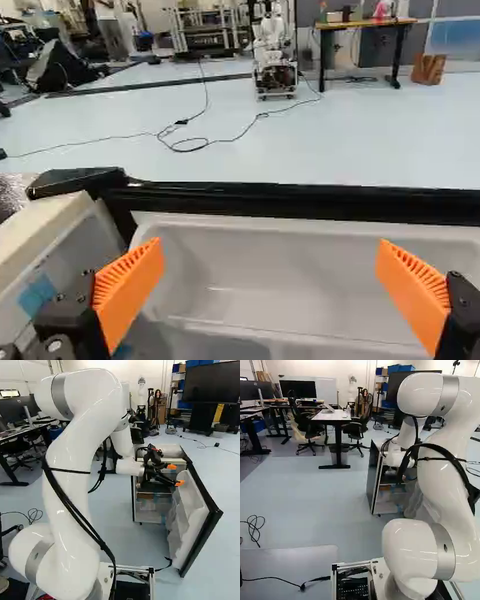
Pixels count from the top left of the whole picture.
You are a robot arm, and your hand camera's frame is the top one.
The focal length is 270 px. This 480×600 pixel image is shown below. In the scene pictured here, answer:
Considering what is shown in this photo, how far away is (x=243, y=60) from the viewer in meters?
5.469

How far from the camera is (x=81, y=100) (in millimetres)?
4234

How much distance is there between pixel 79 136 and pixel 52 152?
358 millimetres

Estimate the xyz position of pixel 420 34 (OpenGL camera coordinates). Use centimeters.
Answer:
(226.6, 182.5, -321.5)

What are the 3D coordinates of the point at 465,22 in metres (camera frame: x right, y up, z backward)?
(2.748, 1.933, -3.043)

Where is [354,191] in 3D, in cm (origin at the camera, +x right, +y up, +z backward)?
(11.4, -1.2, -26.3)

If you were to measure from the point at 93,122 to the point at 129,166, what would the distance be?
1.405 metres

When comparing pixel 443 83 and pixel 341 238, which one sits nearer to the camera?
pixel 341 238

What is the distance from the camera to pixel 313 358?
0.331m

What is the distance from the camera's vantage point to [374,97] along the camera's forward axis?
2.965 metres

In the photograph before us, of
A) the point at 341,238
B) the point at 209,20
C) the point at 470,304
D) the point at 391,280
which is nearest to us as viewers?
the point at 470,304

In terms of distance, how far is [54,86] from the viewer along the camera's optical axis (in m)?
4.723

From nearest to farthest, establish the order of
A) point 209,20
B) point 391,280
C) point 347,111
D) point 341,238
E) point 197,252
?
1. point 391,280
2. point 341,238
3. point 197,252
4. point 347,111
5. point 209,20

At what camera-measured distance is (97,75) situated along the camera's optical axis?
17.503ft

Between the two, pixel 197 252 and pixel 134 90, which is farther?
pixel 134 90

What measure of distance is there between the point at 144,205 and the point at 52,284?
7.43 inches

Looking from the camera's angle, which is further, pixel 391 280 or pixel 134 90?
pixel 134 90

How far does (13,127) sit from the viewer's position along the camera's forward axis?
355.9 centimetres

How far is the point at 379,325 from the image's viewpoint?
0.301 meters

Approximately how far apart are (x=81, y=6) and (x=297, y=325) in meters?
8.260

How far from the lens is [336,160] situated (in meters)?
1.959

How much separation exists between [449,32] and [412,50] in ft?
1.478

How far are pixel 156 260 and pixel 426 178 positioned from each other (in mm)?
1899
